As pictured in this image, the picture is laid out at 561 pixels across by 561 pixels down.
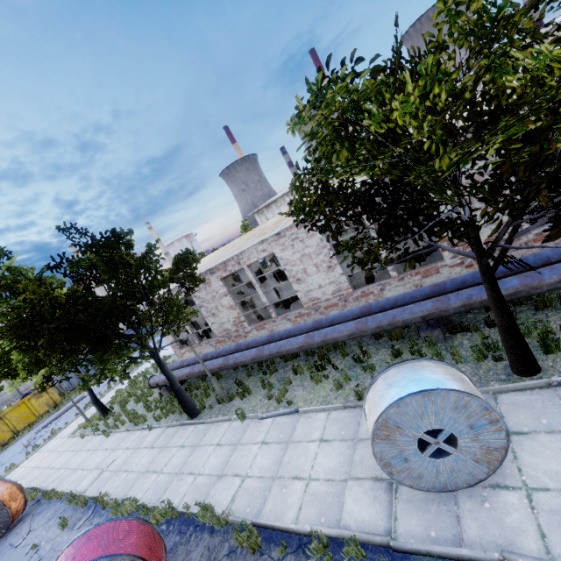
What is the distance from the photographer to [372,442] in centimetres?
470

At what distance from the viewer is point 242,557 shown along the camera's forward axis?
558 cm

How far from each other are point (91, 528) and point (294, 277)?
1015cm

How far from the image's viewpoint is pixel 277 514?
6023mm

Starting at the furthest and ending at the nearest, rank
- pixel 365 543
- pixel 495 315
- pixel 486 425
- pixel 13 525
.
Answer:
pixel 13 525 > pixel 495 315 > pixel 365 543 > pixel 486 425

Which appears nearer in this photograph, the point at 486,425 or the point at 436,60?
the point at 436,60

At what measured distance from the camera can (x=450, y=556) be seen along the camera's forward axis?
159 inches

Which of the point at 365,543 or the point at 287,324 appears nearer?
the point at 365,543

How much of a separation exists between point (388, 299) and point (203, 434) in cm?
826

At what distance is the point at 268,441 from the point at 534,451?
20.0ft

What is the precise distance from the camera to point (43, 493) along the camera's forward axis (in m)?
12.0

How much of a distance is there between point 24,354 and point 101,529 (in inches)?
564

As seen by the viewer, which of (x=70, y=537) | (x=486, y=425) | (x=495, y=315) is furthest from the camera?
(x=70, y=537)

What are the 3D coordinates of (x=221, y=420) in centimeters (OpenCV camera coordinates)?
(-220, 521, 1045)

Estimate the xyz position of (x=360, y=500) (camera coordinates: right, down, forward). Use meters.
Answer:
(1.54, 4.22, 5.38)

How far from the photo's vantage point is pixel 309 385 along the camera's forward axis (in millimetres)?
9719

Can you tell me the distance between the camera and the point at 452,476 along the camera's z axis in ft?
15.5

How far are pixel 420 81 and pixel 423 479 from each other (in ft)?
19.6

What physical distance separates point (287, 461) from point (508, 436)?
4955mm

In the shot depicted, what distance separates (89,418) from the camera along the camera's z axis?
1909cm

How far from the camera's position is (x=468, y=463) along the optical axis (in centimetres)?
459

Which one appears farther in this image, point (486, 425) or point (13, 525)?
point (13, 525)

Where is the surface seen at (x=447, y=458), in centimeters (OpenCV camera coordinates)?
(275, 292, 462)
